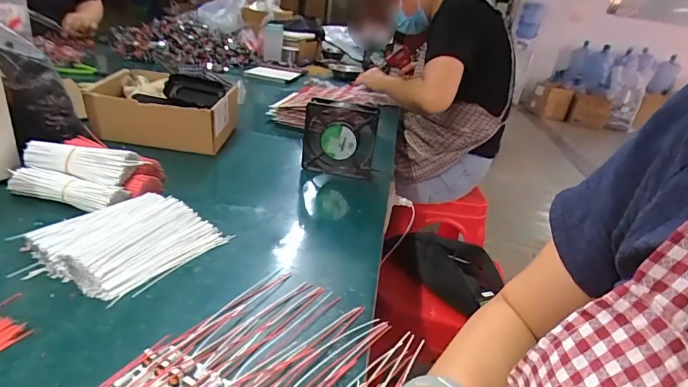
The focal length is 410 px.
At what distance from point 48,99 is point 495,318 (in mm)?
659

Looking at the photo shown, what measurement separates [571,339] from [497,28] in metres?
1.293

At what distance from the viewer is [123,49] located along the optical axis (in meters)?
1.264

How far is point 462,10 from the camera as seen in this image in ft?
3.758

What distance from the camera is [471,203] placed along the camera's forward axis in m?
1.329

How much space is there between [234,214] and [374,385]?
30.7cm

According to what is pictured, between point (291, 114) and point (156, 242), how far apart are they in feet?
1.679

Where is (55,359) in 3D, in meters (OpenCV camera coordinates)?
(-0.227, 0.130, 0.323)

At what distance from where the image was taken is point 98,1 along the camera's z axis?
1390 millimetres

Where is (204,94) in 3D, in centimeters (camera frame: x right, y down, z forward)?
(-25.2, -17.7, 74.0)

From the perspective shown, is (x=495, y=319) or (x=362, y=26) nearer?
(x=495, y=319)

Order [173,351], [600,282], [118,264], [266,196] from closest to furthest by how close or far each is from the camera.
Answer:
1. [600,282]
2. [173,351]
3. [118,264]
4. [266,196]

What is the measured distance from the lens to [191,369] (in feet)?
1.053

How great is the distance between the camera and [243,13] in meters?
1.916

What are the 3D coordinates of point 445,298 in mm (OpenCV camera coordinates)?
(192, 199, 781)

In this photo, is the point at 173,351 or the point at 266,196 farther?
the point at 266,196

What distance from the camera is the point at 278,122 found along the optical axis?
36.08 inches

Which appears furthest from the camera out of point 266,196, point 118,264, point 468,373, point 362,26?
point 362,26

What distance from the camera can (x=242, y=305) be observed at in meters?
0.401

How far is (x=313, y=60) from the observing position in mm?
1798

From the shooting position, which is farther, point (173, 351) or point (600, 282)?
point (173, 351)

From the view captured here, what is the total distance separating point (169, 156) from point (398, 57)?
928 millimetres

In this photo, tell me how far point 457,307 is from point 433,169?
0.511 m
